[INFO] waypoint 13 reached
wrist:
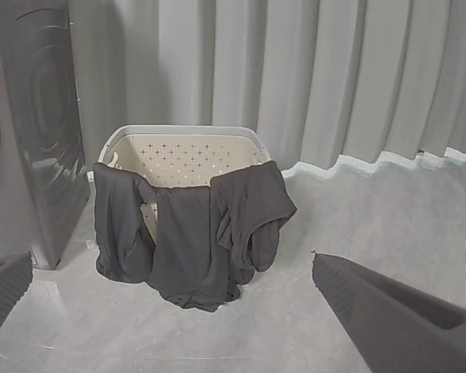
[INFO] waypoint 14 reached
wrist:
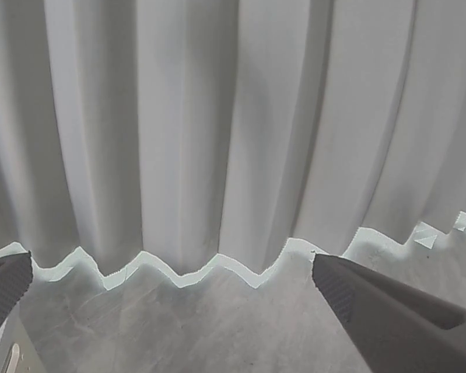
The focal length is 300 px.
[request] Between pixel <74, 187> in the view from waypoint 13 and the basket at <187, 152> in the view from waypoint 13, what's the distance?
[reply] 37.6 centimetres
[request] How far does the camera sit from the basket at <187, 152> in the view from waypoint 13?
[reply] 84.9 centimetres
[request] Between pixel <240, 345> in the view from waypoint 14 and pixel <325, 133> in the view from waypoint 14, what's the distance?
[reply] 52.1 centimetres
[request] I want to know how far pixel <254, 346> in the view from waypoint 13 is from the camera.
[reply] 68.6 centimetres
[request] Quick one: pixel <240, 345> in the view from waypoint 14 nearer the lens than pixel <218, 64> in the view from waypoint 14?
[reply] nope
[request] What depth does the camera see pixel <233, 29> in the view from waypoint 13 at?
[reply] 95.6 centimetres
